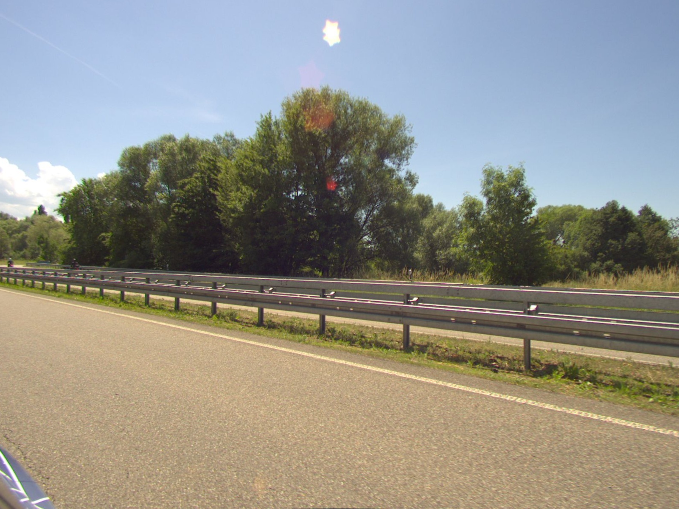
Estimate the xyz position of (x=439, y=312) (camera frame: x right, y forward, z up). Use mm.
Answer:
(1508, 6384, -848)

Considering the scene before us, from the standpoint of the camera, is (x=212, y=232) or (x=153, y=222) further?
(x=153, y=222)

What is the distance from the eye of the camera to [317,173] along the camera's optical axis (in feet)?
119

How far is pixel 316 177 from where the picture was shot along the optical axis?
3210cm

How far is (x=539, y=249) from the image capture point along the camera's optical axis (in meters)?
20.4

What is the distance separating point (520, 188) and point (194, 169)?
3508 cm

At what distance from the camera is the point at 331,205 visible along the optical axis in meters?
31.6

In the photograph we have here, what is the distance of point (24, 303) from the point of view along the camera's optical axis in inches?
603

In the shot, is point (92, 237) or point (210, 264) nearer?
point (210, 264)

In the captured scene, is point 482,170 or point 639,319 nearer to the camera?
point 639,319

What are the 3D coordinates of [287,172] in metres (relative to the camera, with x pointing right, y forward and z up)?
(-4.04, 32.80, 6.17)

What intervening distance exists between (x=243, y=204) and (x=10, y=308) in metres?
20.6

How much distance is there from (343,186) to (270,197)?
608 centimetres

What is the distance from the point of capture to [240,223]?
121 ft

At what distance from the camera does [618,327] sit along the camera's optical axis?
4.84 meters

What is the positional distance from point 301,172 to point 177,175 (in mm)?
22485

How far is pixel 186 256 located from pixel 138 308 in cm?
3248

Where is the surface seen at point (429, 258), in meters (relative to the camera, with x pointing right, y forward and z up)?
(13.69, 64.35, -0.64)

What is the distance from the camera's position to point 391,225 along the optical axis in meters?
39.8

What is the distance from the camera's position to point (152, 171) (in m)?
53.1

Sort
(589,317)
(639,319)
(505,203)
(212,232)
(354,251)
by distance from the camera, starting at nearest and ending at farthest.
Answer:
1. (639,319)
2. (589,317)
3. (505,203)
4. (354,251)
5. (212,232)

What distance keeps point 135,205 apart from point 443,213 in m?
49.8

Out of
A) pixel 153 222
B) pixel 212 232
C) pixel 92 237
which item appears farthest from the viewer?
pixel 92 237
